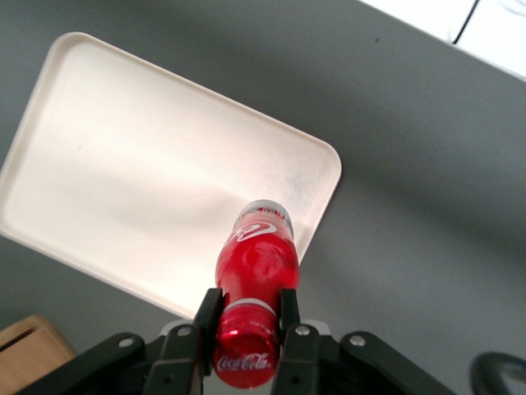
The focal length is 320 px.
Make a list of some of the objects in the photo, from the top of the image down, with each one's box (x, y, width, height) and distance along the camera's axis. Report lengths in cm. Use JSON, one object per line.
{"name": "white plastic tray", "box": [0, 33, 341, 285], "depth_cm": 38.8}
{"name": "wooden box", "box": [0, 315, 75, 80], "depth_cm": 36.7}

